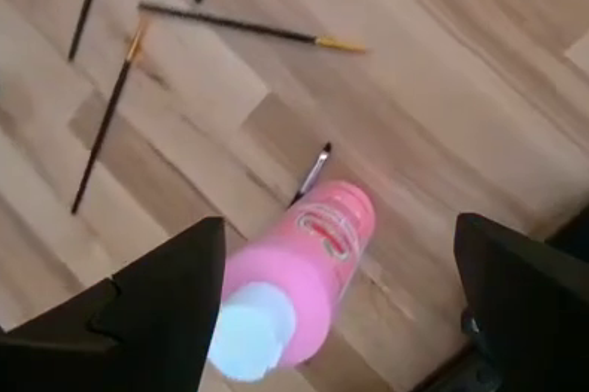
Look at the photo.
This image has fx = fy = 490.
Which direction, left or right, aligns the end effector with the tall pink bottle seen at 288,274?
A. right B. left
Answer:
B
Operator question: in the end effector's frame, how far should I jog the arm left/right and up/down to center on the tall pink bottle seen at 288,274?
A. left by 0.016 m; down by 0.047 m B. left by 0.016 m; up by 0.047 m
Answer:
A
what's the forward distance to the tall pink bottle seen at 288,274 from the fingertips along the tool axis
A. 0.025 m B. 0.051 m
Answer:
B
